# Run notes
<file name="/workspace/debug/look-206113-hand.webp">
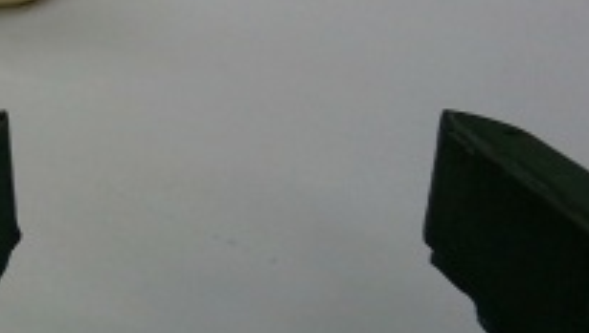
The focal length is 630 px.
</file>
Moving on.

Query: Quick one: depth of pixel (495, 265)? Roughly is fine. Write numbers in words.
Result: ninety-two millimetres
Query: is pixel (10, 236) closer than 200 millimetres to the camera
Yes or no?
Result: yes
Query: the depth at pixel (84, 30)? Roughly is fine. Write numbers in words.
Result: two hundred seventy-eight millimetres
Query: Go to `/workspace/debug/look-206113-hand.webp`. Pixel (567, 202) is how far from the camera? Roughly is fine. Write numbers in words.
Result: eighty millimetres
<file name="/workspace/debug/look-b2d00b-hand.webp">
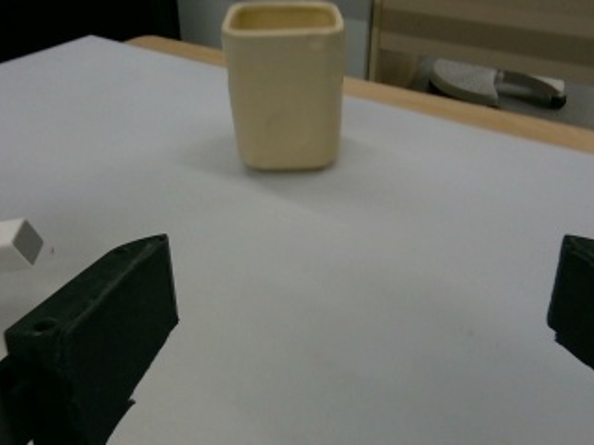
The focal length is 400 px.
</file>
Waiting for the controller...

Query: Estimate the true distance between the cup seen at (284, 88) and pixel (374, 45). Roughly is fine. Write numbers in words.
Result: one thousand two hundred ninety-nine millimetres
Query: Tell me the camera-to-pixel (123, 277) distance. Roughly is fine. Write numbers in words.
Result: seventy-five millimetres
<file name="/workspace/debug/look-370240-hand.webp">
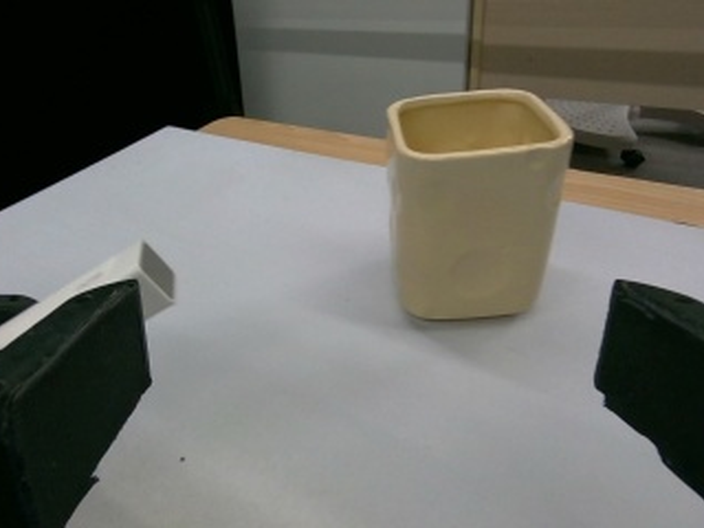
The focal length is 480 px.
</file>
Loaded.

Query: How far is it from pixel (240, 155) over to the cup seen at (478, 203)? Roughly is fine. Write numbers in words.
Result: three hundred forty millimetres
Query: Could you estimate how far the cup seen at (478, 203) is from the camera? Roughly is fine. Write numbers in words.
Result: two hundred twenty-eight millimetres
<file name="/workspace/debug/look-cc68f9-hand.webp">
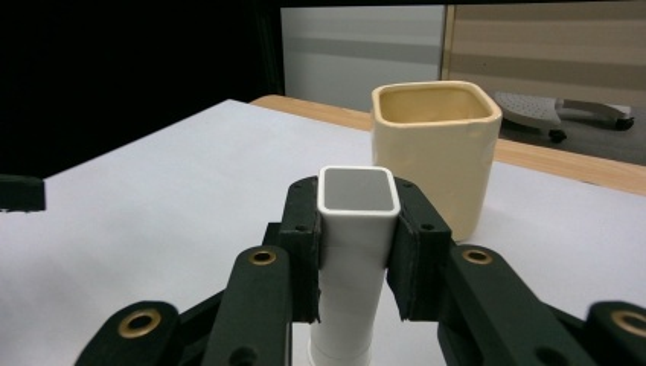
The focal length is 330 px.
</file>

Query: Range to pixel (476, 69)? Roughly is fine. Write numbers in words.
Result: one thousand two hundred ninety-seven millimetres
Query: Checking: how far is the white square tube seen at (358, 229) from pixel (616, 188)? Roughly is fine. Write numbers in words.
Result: three hundred seventy-seven millimetres
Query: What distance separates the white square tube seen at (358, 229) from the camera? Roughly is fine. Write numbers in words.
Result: eighty-six millimetres
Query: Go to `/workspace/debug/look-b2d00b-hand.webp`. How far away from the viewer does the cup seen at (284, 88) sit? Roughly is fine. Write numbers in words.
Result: two hundred seventy-four millimetres
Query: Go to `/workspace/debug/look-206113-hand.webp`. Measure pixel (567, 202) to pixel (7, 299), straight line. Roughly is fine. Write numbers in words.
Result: one hundred fifty-four millimetres
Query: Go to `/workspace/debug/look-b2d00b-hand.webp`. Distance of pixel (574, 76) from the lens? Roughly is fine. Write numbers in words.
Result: one thousand one hundred seventy-two millimetres
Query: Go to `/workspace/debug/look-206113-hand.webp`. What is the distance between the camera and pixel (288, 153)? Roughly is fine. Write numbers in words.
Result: two hundred thirty-five millimetres
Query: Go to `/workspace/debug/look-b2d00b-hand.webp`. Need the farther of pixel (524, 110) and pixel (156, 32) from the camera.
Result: pixel (524, 110)
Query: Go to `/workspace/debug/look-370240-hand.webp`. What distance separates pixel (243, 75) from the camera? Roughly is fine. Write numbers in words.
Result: one thousand seven hundred sixty-three millimetres
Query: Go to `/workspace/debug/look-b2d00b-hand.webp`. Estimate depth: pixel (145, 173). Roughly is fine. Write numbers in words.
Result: three hundred thirty-six millimetres
